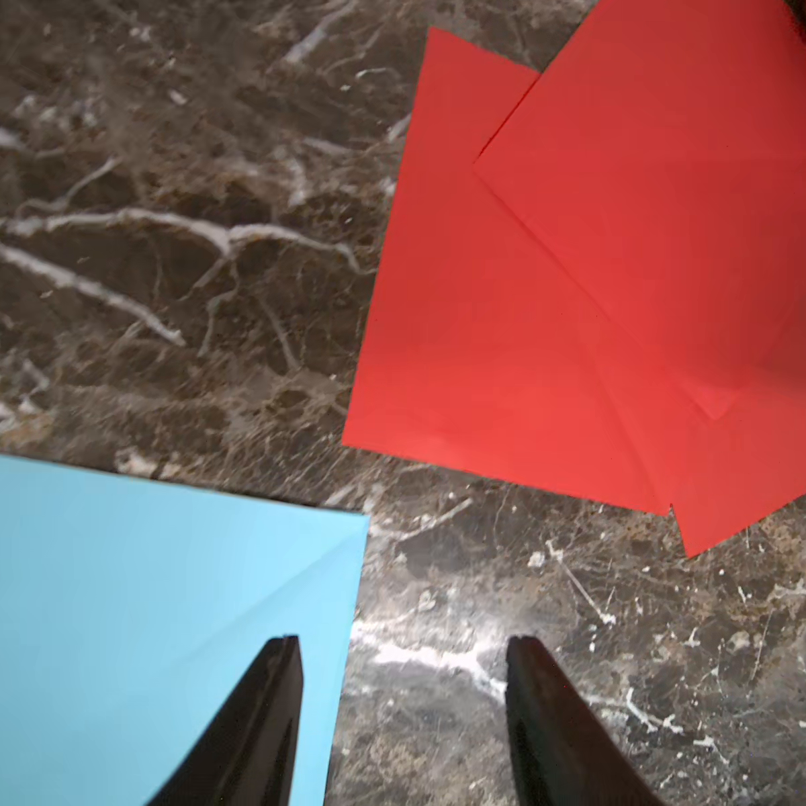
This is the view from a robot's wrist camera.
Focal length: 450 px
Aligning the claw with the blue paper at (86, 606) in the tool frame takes 13.9cm left and 7.6cm down.
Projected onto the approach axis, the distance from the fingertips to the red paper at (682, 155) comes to 20.8cm.
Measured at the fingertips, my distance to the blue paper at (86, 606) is 17.6cm.
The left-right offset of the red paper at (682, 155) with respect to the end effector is 15.0cm right.
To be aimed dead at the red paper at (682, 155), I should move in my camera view up.
